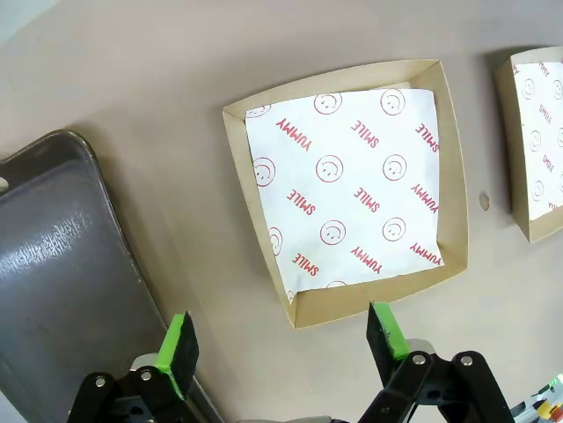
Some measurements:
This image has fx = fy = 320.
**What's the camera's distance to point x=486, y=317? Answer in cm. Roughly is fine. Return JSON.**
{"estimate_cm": 25}

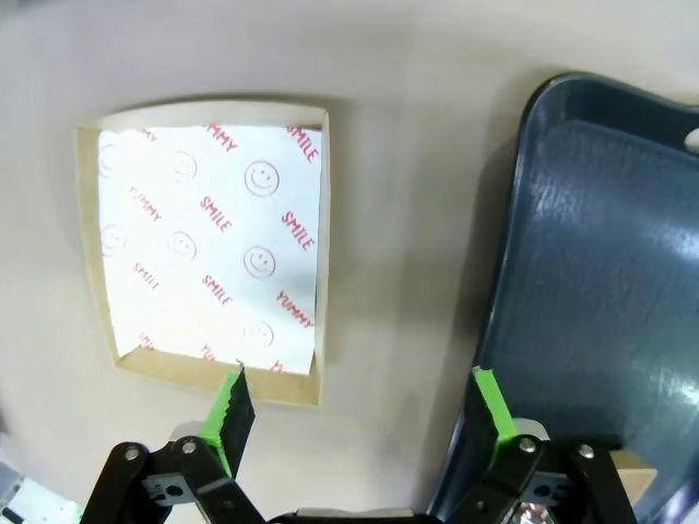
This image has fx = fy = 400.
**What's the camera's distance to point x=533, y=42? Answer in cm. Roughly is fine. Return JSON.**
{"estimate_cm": 15}

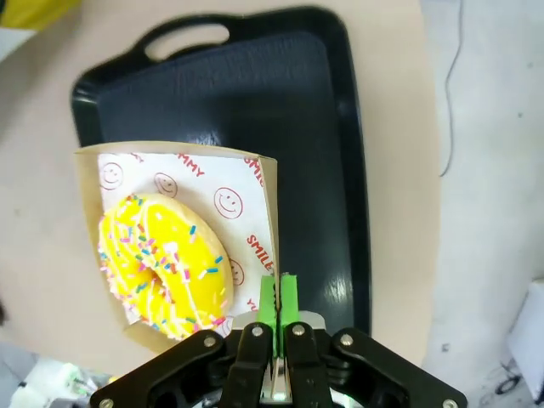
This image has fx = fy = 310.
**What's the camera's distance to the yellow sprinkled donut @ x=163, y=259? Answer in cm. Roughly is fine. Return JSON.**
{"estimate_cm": 15}

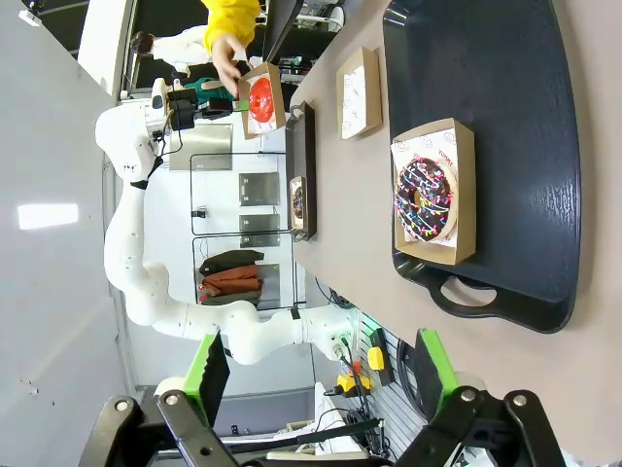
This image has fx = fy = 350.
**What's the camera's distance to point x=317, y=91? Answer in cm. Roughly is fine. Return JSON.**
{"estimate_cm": 89}

